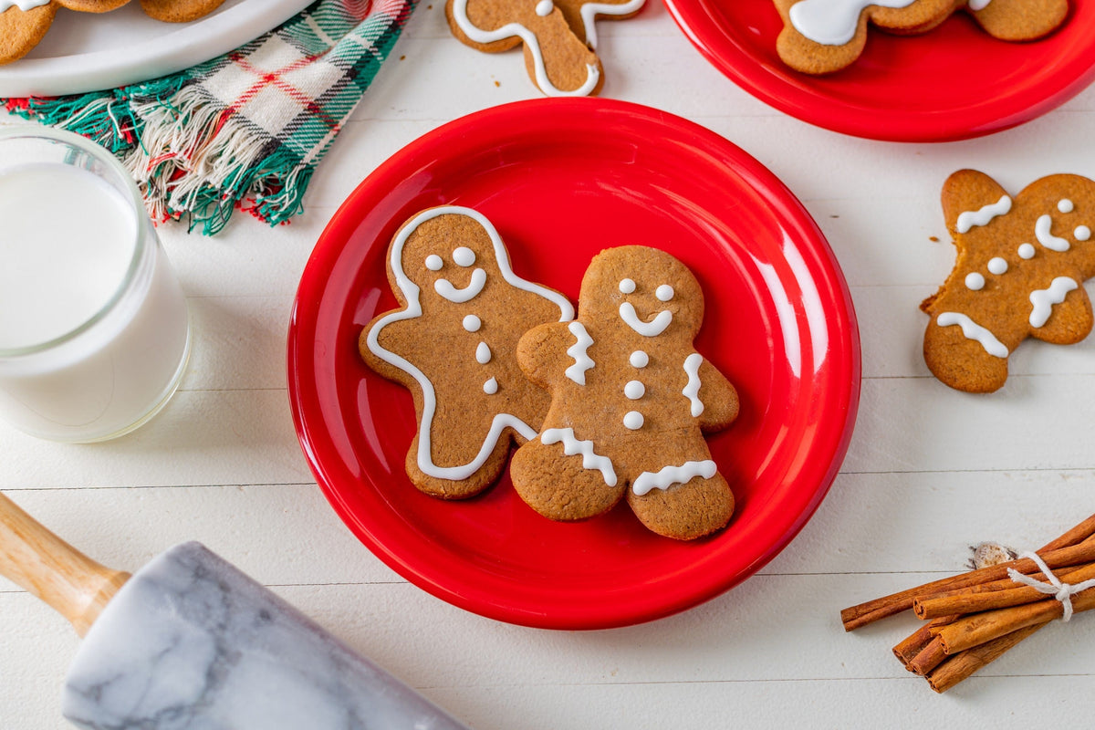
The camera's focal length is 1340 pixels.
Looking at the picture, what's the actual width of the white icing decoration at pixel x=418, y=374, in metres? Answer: About 0.066 metres across.
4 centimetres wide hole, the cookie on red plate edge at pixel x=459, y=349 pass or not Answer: no
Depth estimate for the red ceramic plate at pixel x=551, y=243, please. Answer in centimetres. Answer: The red ceramic plate at pixel x=551, y=243 sits about 45.9 centimetres away.
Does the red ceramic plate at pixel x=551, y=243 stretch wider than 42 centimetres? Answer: no
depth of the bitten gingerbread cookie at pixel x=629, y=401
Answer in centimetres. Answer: Maybe 42.5 centimetres.
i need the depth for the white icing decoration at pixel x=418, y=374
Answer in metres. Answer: 0.430 metres from the camera.
